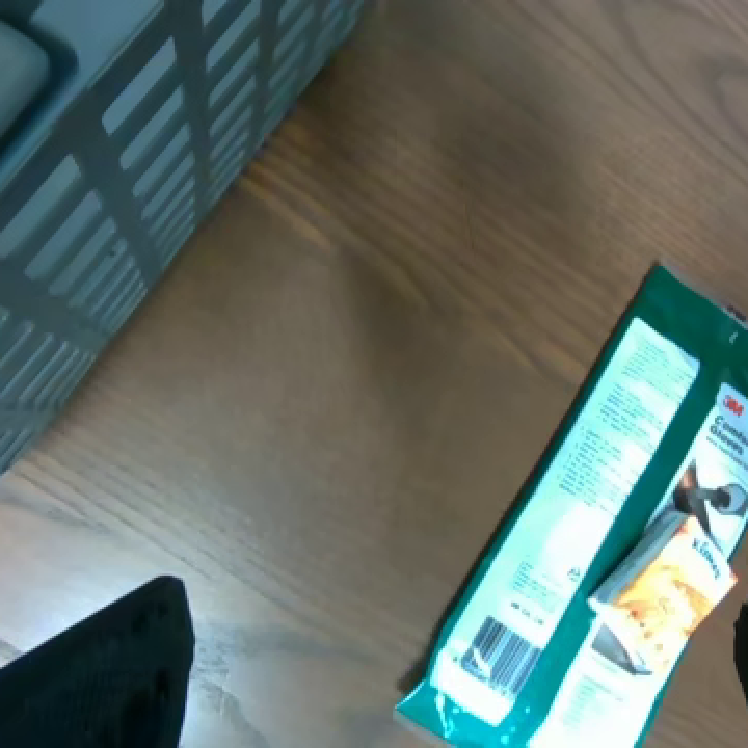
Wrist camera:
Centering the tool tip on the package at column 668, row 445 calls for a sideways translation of 12 cm right.
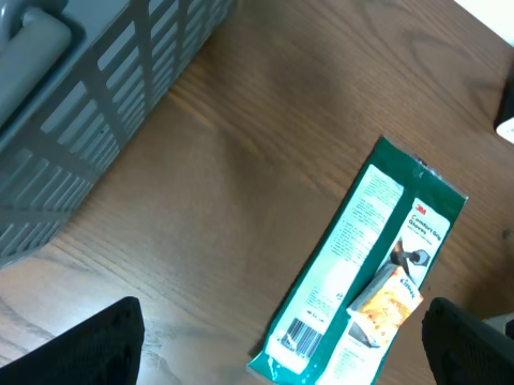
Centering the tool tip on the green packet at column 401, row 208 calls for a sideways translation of 14 cm right.
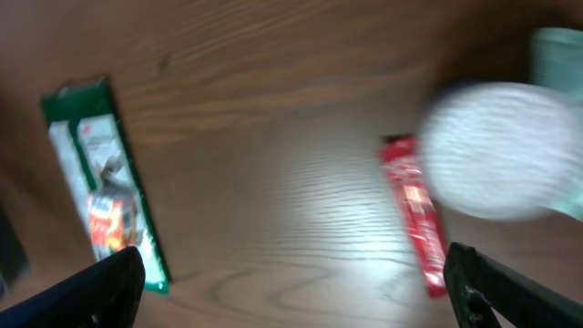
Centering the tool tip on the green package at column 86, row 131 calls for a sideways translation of 26 cm left.
